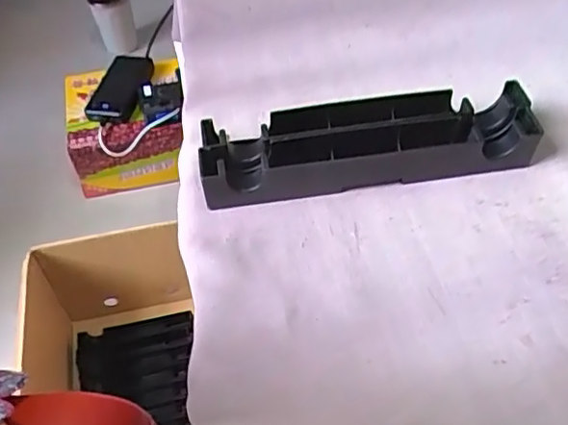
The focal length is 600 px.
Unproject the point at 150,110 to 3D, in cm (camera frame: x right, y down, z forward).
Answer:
(-22.4, -17.2, 100.1)

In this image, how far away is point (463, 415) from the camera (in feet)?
0.864

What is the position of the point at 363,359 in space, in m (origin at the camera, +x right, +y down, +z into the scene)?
(0.038, 0.070, 0.285)

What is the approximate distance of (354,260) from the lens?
0.323 meters

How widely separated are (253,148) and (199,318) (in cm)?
11.4

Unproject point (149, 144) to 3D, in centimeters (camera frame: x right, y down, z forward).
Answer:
(-23.1, -11.7, 102.7)

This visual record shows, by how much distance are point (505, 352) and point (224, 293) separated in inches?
5.61

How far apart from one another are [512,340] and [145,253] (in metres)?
0.610

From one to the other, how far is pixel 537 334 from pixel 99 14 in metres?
1.306

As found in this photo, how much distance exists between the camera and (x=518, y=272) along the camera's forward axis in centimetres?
31.6

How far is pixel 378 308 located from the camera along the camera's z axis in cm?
30.4

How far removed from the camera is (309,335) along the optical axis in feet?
0.968

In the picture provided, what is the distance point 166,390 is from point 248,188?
1.773ft

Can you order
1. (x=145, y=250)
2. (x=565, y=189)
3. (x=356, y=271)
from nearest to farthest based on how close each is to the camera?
(x=356, y=271)
(x=565, y=189)
(x=145, y=250)

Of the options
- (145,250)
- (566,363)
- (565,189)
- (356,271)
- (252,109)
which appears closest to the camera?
(566,363)

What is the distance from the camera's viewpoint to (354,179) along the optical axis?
1.154 feet

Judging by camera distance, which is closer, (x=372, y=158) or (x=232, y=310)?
(x=232, y=310)

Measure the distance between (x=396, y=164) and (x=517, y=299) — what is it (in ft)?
0.329

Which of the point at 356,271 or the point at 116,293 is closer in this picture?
the point at 356,271

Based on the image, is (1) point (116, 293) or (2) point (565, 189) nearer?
(2) point (565, 189)

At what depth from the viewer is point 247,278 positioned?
0.317m

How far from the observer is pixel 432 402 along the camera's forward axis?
267 millimetres

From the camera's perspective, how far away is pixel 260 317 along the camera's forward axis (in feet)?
0.992
